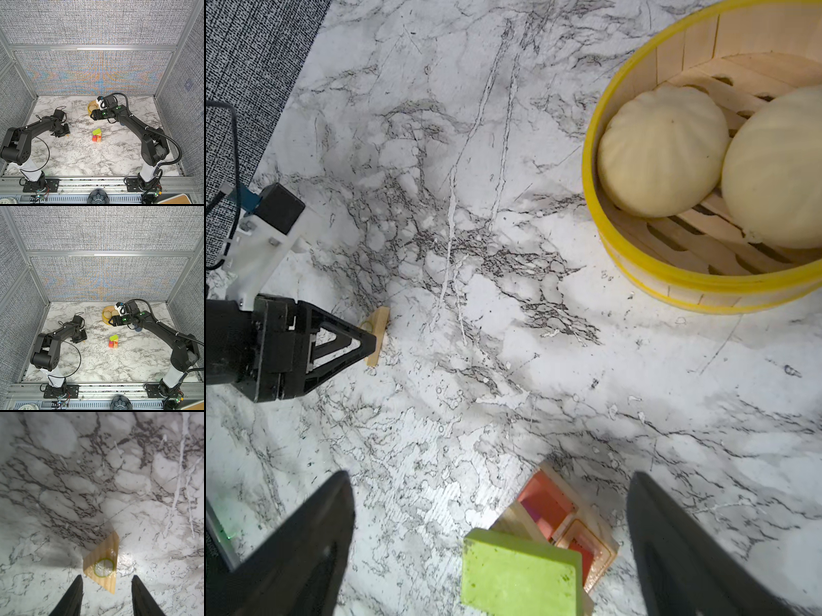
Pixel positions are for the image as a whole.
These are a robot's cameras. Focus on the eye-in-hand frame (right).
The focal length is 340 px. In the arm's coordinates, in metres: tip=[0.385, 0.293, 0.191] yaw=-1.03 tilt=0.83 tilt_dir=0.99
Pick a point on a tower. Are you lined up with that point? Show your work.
Tower: at (551, 512)
Where the gripper would land if it went straight down: (592, 430)
Error right in the picture ≈ -0.025 m
Error up in the picture ≈ -0.045 m
Picture right, in the arm's axes = (cos(yaw), sin(yaw)) = (cos(-1.03), sin(-1.03)) = (0.515, -0.857)
Picture up, in the arm's axes = (-sin(yaw), cos(yaw)) = (0.857, 0.515)
Move = error right · picture right + error up · picture up = -0.025 · (0.515, -0.857) + (-0.045) · (0.857, 0.515) = (-0.051, -0.002) m
Target = tip + move = (0.385, 0.293) + (-0.051, -0.002) = (0.334, 0.291) m
Length of the move = √((-0.051)² + (-0.002)²) = 0.051 m
Lined up (within 0.02 m)? 0.051 ≥ 0.02, so no
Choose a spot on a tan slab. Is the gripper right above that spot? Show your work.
Tan slab: at (378, 332)
Where the gripper would land if it went straight down: (592, 430)
Error right in the picture ≈ -0.202 m
Error up in the picture ≈ 0.081 m
Picture right, in the arm's axes = (cos(yaw), sin(yaw)) = (cos(-1.03), sin(-1.03)) = (0.515, -0.857)
Picture up, in the arm's axes = (-sin(yaw), cos(yaw)) = (0.857, 0.515)
Move = error right · picture right + error up · picture up = -0.202 · (0.515, -0.857) + 0.081 · (0.857, 0.515) = (-0.035, 0.215) m
Target = tip + move = (0.385, 0.293) + (-0.035, 0.215) = (0.350, 0.508) m
Length of the move = √((-0.035)² + 0.215²) = 0.218 m
Lined up (within 0.02 m)? 0.218 ≥ 0.02, so no
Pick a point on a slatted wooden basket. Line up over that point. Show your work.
Slatted wooden basket: at (760, 287)
Where the gripper would land if it went straight down: (592, 430)
Error right in the picture ≈ 0.098 m
Error up in the picture ≈ 0.072 m
Picture right, in the arm's axes = (cos(yaw), sin(yaw)) = (cos(-1.03), sin(-1.03)) = (0.515, -0.857)
Picture up, in the arm's axes = (-sin(yaw), cos(yaw)) = (0.857, 0.515)
Move = error right · picture right + error up · picture up = 0.098 · (0.515, -0.857) + 0.072 · (0.857, 0.515) = (0.112, -0.047) m
Target = tip + move = (0.385, 0.293) + (0.112, -0.047) = (0.497, 0.246) m
Length of the move = √(0.112² + (-0.047)²) = 0.121 m
Lined up already (within 0.02 m)? 0.121 ≥ 0.02, so no
